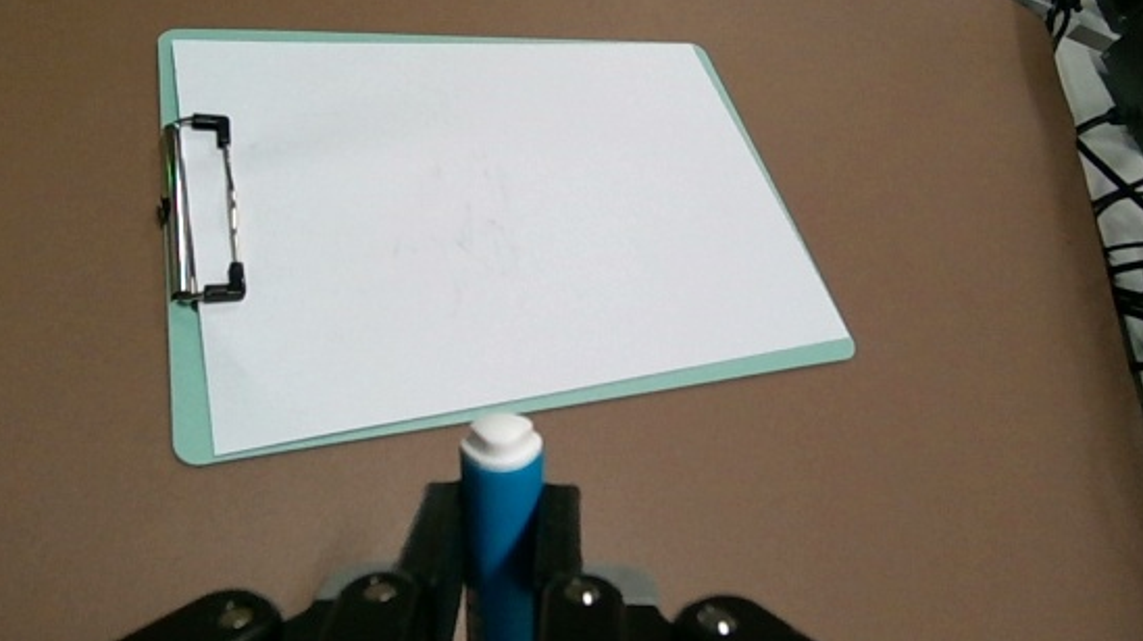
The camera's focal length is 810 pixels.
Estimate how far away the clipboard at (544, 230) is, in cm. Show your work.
Actual size ~ 30.7 cm
Endpoints: (168, 248), (790, 219)
Apparent size = sqrt((790 - 168)**2 + (248 - 219)**2) = 623 px
Depth = focal length * actual size / apparent size = 810 * 30.7 / 623 = 39.9 cm
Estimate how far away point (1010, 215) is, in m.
0.51
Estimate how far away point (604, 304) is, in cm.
37.1
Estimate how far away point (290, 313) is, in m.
0.32
